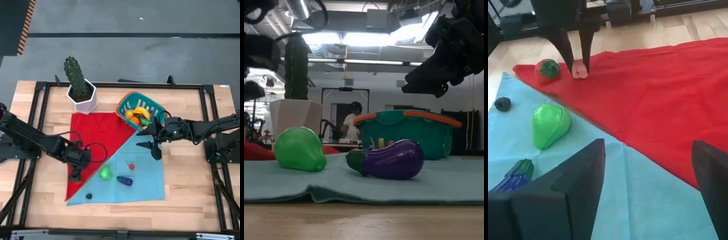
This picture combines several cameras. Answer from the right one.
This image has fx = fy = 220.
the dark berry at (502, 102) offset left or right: left: 0.22 m
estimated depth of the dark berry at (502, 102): 0.35 m
